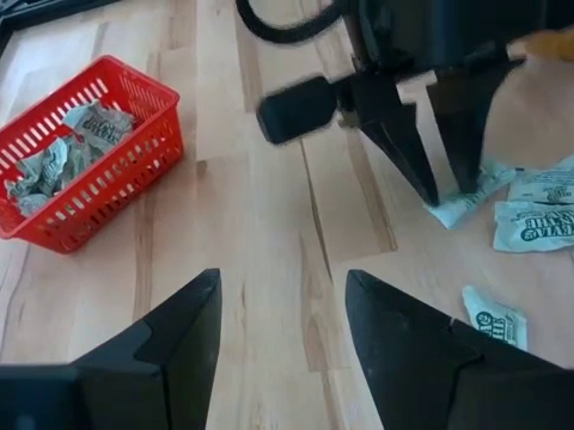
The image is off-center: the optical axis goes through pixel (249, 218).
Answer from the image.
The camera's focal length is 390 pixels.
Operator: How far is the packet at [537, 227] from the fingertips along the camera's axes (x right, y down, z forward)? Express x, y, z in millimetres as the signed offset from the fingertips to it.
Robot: (153, -14, 107)
